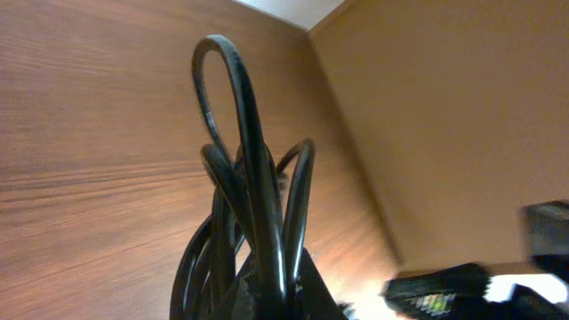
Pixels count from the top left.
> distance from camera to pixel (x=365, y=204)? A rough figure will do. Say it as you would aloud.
Eighty-two centimetres.
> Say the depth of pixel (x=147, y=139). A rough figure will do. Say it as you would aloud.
Forty-one centimetres.
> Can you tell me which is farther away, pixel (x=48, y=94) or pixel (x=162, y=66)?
Pixel (x=162, y=66).
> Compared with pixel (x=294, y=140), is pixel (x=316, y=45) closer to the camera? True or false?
False.
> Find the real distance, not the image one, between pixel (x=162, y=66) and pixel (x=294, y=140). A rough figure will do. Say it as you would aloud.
Thirty-two centimetres.
